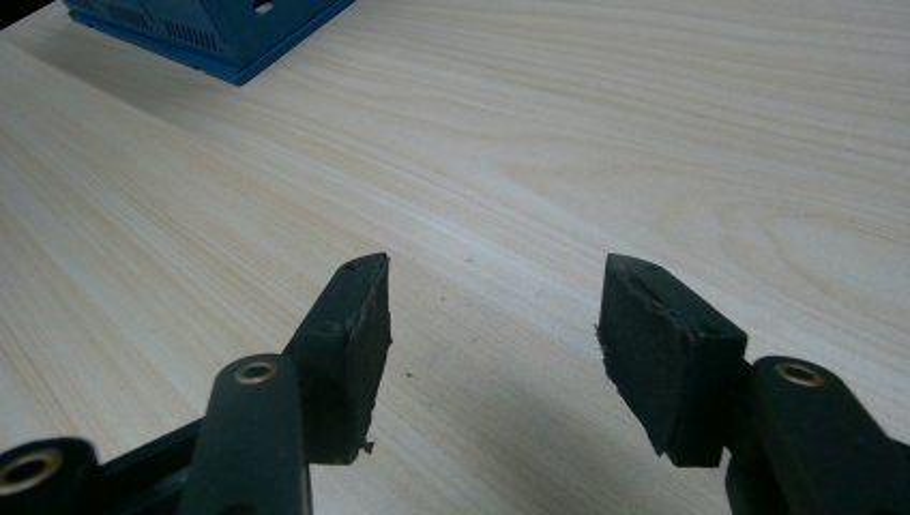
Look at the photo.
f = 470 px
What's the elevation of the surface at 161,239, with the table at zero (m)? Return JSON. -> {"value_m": 0.000}
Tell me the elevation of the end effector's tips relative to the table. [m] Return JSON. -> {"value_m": 0.035}
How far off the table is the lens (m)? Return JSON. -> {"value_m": 0.130}
